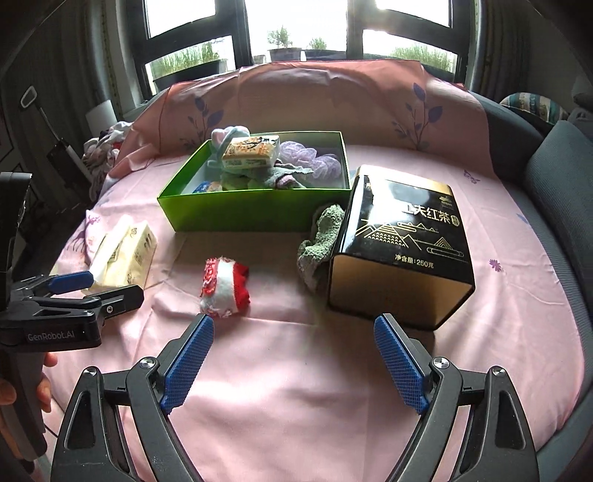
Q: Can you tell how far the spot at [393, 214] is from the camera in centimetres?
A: 18.5 cm.
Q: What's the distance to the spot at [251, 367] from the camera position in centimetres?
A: 19.3 cm.
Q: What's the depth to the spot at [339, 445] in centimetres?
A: 13.8 cm.
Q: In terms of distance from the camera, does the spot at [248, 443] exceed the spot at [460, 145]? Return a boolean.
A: False
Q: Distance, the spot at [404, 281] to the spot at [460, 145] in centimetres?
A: 55.3 cm.
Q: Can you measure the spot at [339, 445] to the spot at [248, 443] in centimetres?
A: 7.7 cm.
